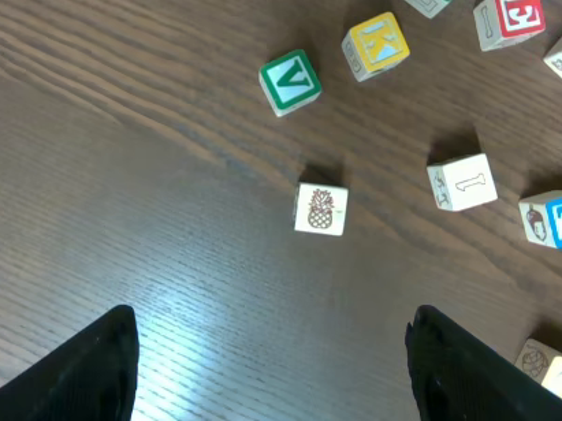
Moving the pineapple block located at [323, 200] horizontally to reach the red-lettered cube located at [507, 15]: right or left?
right
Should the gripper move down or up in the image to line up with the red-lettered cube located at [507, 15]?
up
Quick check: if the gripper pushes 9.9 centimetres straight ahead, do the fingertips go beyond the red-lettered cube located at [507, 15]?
No
